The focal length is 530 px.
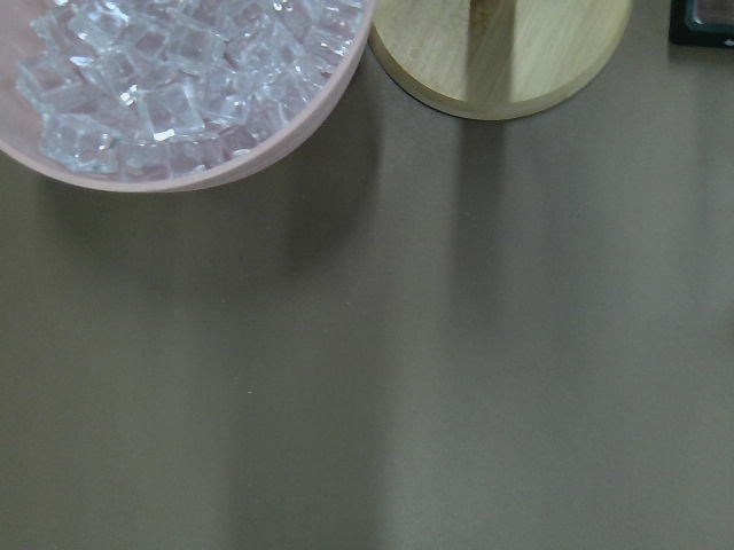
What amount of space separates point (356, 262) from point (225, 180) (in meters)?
0.10

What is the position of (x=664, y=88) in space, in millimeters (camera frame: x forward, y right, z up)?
(295, 165, 103)

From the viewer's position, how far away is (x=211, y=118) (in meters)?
0.25

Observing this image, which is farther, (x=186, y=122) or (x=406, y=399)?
(x=406, y=399)

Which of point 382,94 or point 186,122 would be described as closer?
point 186,122

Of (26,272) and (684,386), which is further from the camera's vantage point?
(26,272)

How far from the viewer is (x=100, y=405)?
1.018 ft

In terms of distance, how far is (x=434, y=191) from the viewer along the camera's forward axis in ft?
0.99

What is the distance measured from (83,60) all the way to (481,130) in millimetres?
212

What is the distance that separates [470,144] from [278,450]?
8.11 inches

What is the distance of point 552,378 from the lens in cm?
29.3

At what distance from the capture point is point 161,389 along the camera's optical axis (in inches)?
12.13

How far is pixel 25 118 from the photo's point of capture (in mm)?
246

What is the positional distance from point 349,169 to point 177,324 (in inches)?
5.32

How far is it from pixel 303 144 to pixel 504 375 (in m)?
0.17

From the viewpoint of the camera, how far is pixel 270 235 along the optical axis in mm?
307

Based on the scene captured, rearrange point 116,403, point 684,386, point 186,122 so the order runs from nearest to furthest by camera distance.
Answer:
point 186,122
point 684,386
point 116,403

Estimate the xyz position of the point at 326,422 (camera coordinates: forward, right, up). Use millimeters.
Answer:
(301, -24, -85)

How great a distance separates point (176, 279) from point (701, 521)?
0.32 m

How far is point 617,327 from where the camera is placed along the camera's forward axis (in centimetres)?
29.1

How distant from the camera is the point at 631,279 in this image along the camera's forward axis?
0.957 ft

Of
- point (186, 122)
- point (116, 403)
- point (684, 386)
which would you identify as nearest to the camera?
point (186, 122)

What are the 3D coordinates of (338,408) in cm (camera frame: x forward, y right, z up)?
(30.1, -1.7, -7.7)
